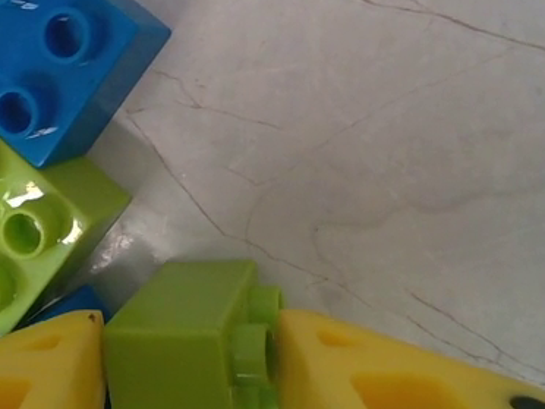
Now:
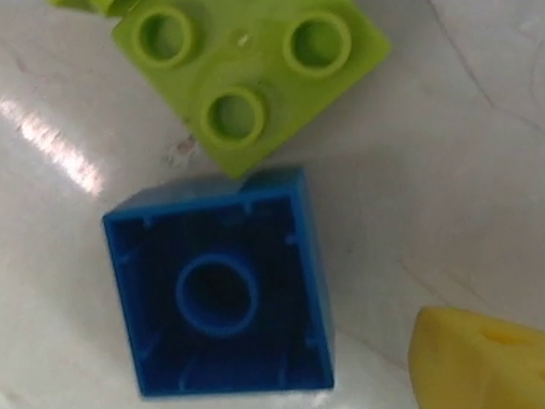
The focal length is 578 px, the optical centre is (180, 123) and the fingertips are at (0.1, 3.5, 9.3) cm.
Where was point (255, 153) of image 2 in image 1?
[10, 316]
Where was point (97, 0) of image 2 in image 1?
out of view
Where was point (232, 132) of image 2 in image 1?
out of view
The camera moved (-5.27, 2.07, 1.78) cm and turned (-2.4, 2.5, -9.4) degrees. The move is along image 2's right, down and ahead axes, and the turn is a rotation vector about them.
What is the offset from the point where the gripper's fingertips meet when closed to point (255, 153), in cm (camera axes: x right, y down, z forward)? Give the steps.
Same point in image 1: (10, 316)
Lens distortion: small
Without the rotation = (10, 316) rotated by (2.4, -2.5, 9.4) degrees = (-43, 260)
Shift in x = -43 − 255 = -298 px
Pixels from centre = -43 − 180 = -223 px
Depth = (focal length × move right − pixels from centre × move ahead) ÷ shift = (578 × (-5.27) − (-223) × 1.78) ÷ (-298) = (-3046.06 − (-396.94)) ÷ (-298) = -2649.12 ÷ (-298) = 8.9 cm
Right of the camera = (x − centre x) × depth ÷ focal length = (255 − 180) × 8.9 ÷ 578 = 1.2 cm
Down from the camera = (y − centre y) × depth ÷ focal length = (153 − 123) × 8.9 ÷ 578 = 0.5 cm
From the fingertips = (right, down, depth) − fingertips = (1.2, 0.5, 8.9) − (0.1, 3.5, 9.3) = (1.1, -3.0, -0.4) cm
If I closed now, would that point be between the fingertips? no
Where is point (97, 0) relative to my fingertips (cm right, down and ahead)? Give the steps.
Same point in image 1: out of view, so can't triangulate
Estimated depth ≈ 8.5 cm
Right of the camera = (x − centre x) × depth ÷ focal length = (97 − 180) × 8.5 ÷ 578 = -1.2 cm
Down from the camera = (y − centre y) × depth ÷ focal length = (0 − 123) × 8.5 ÷ 578 = -1.8 cm
From the fingertips = (right, down, depth) − fingertips = (-1.2, -1.8, 8.5) − (0.1, 3.5, 9.3) = (-1.3, -5.3, -0.8) cm
If I closed now, would that point be between the fingertips? no
